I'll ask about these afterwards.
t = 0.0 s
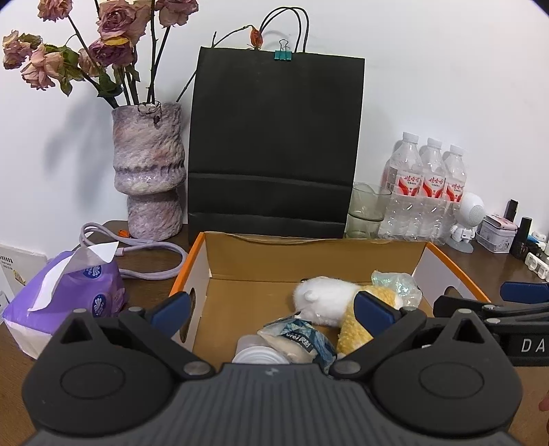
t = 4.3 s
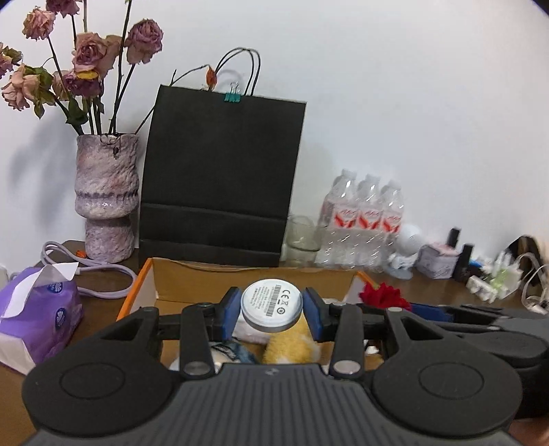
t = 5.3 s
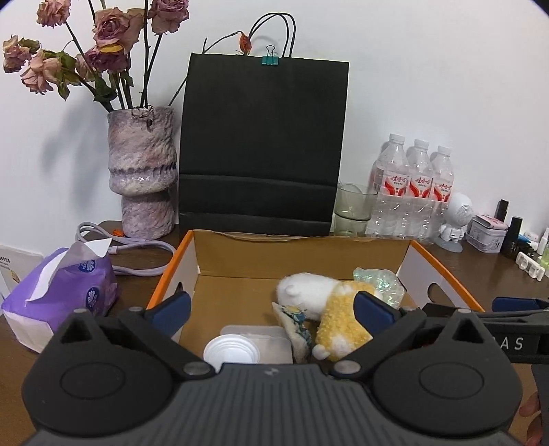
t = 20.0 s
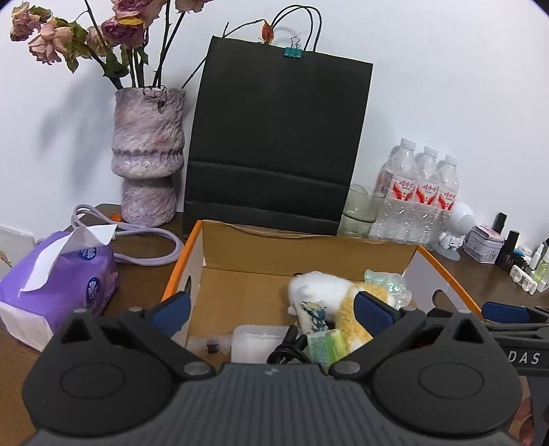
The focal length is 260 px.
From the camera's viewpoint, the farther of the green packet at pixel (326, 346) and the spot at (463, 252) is the spot at (463, 252).
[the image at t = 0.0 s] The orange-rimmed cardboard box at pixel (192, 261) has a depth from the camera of 0.260 m.
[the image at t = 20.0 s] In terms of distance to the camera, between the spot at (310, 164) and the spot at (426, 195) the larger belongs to the spot at (426, 195).
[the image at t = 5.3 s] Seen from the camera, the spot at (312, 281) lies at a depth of 0.280 m.
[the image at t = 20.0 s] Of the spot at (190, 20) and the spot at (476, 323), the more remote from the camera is the spot at (190, 20).
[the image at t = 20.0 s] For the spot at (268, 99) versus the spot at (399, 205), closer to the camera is the spot at (268, 99).
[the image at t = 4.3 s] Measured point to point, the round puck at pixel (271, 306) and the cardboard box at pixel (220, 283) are 0.234 m apart.
